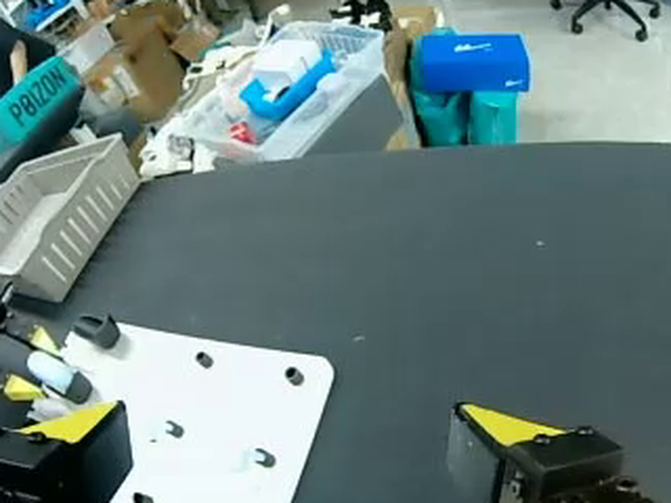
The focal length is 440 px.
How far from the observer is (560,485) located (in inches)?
2.43

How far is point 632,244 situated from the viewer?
0.916 ft

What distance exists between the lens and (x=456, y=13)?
7.909ft

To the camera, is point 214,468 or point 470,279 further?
point 470,279

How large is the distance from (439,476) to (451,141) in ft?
4.266

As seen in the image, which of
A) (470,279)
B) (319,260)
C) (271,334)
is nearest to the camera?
(470,279)

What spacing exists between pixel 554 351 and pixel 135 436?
0.311 metres

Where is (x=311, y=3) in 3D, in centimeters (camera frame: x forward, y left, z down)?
(333.0, 16.2, -210.8)

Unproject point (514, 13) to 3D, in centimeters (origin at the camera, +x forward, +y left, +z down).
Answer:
(220.2, -109.7, -139.4)

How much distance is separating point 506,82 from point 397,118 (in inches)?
20.38

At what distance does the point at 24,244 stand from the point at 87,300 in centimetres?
31.0

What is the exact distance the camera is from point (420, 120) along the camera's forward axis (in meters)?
1.391

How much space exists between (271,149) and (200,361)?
1.431 feet

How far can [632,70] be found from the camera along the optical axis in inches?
61.67

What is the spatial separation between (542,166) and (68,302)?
534 millimetres

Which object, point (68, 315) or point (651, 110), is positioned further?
point (651, 110)

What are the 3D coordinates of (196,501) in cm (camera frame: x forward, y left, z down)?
(25.2, 9.0, 17.0)

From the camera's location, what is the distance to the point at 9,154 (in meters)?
1.147

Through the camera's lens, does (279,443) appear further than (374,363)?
No

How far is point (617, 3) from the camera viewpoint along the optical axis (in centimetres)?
170.3

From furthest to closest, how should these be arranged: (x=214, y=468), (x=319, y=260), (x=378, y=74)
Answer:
(x=378, y=74) > (x=319, y=260) > (x=214, y=468)

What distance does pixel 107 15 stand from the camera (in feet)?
10.208

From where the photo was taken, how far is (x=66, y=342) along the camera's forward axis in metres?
0.414
